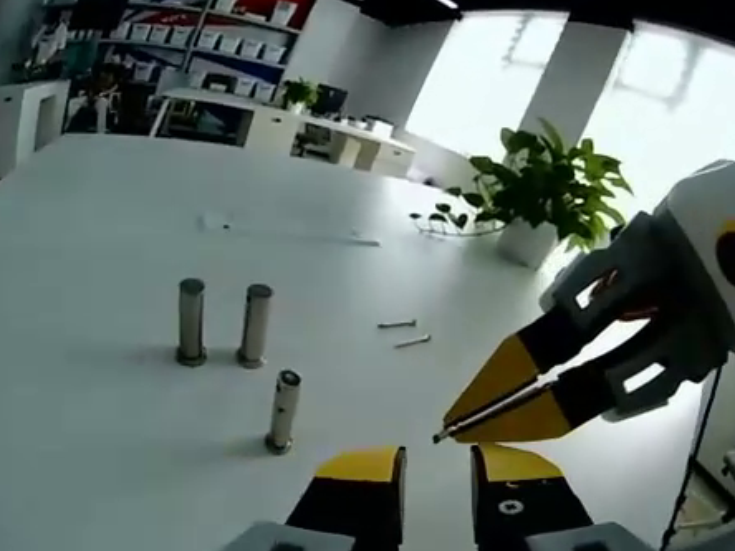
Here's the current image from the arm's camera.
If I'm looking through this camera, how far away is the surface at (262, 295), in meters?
It's 0.240 meters away.
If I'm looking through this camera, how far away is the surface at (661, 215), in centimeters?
Approximately 10.6 centimeters.
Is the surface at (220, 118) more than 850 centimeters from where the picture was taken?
nope
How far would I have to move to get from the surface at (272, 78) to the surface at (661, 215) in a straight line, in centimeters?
The distance is about 527.1 centimeters.
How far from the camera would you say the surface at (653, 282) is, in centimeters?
Around 11.1 centimeters.
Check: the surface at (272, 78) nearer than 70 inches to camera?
nope
